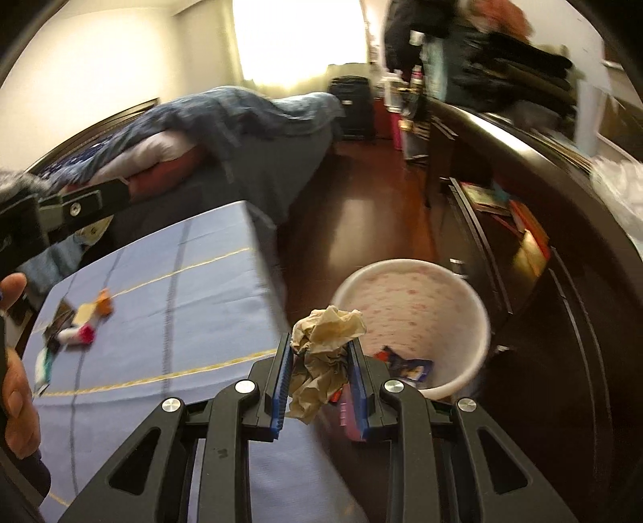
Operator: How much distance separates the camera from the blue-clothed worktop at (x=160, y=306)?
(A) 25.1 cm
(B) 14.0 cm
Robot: A
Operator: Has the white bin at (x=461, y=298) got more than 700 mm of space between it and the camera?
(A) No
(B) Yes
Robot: A
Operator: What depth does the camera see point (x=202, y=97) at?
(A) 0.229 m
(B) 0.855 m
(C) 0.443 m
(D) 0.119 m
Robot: C
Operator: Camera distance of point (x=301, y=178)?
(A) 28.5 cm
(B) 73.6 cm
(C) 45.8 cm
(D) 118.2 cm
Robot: D
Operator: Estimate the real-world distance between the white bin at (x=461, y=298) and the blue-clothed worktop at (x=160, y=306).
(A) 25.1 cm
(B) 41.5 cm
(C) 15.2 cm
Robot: B
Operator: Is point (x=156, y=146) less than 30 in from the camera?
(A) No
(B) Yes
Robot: B
